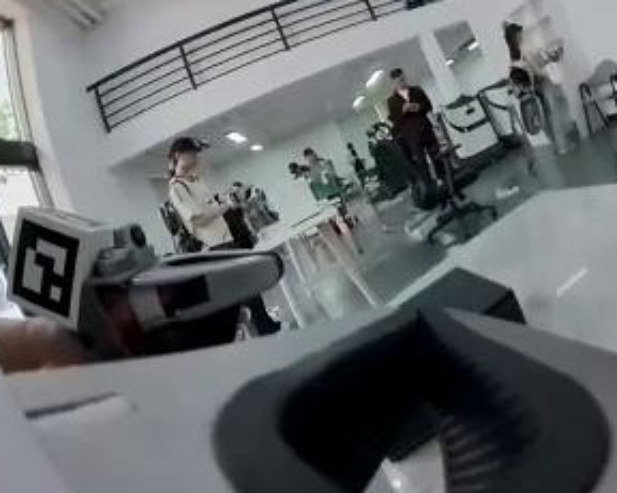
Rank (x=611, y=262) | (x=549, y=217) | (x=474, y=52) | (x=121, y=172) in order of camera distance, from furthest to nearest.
1. (x=474, y=52)
2. (x=121, y=172)
3. (x=549, y=217)
4. (x=611, y=262)

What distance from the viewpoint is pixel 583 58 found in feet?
7.899

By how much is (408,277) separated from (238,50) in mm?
4230

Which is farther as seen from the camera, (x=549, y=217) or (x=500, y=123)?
(x=500, y=123)

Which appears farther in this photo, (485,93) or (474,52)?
(474,52)

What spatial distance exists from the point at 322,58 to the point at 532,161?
11.171 ft

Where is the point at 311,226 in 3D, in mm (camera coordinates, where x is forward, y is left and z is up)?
(2054, -17, 122)

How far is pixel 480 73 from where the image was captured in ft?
20.872

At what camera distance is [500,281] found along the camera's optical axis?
1.660ft

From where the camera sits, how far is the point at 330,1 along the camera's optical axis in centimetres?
427.6

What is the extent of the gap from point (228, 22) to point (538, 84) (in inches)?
180.35

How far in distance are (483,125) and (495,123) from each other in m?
0.203

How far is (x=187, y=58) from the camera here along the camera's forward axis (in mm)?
4528

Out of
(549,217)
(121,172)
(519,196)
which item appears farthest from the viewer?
(121,172)

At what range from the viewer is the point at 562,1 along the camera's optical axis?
86.95 inches

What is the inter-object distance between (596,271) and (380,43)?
510.4cm

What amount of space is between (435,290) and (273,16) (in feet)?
17.427

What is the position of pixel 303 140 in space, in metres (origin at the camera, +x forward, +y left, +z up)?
(7.428, 0.202, 2.422)

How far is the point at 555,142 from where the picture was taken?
9.162 feet

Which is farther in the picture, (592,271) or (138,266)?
(592,271)

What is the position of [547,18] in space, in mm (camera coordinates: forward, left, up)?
(2475, -2767, 2679)

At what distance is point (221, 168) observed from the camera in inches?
300.76

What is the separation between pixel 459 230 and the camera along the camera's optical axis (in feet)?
8.852
